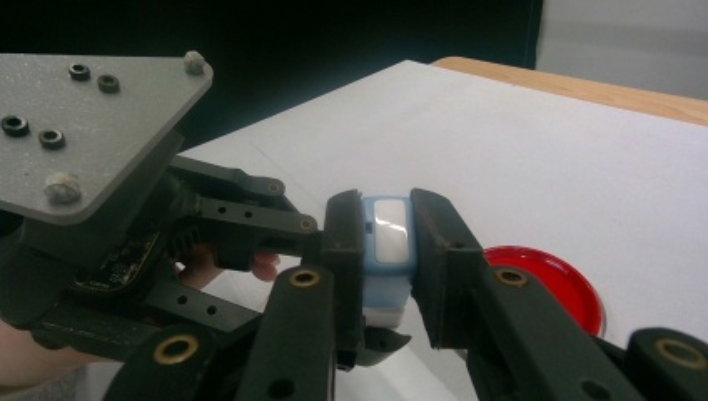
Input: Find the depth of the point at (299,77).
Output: Roughly 79.7 cm.
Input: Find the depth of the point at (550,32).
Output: Roughly 144.5 cm.
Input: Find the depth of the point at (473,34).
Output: Roughly 116.2 cm.
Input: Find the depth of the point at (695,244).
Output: Roughly 21.9 cm.
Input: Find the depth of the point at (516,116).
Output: Roughly 38.1 cm.
